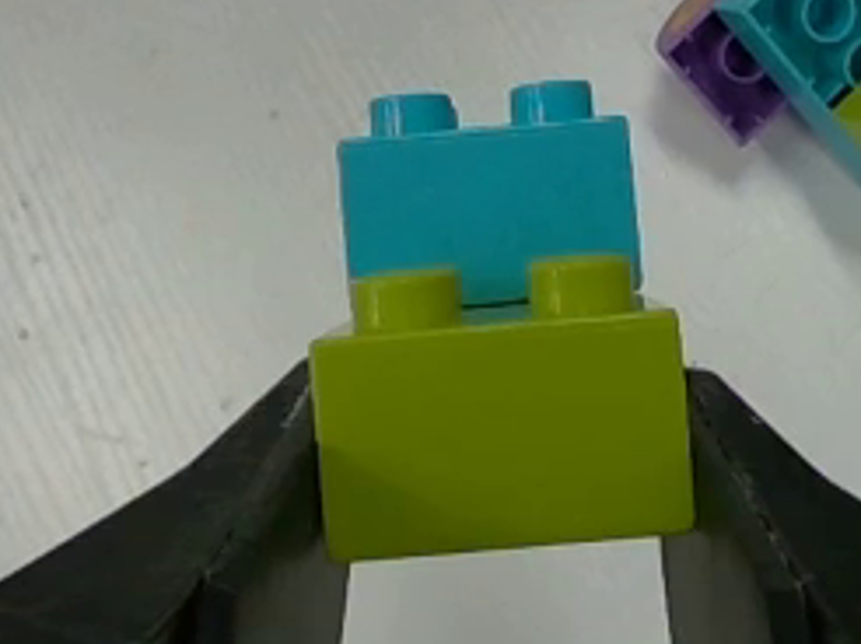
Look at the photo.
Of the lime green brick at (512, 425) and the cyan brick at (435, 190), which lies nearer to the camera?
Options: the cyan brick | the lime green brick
the lime green brick
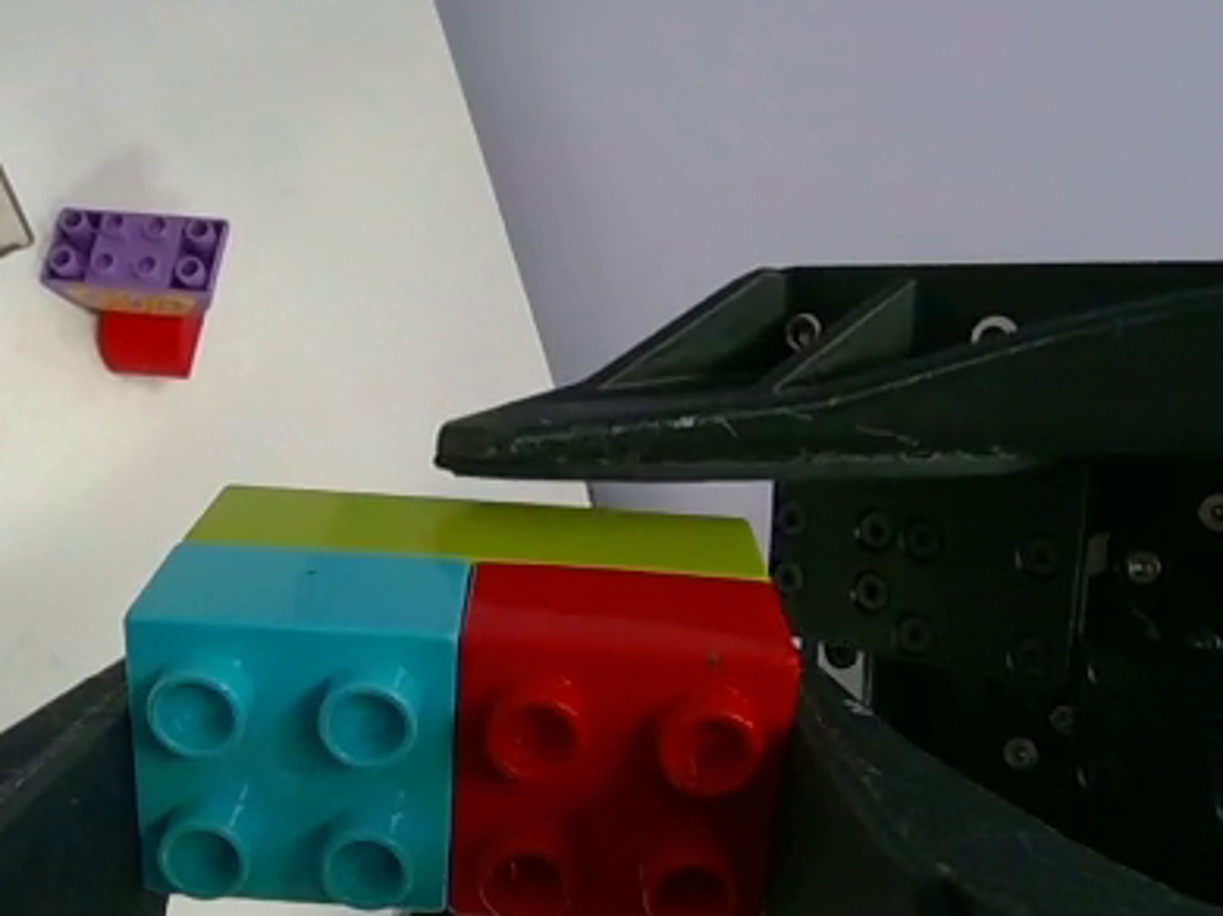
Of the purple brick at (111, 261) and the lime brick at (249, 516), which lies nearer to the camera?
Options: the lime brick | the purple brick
the lime brick
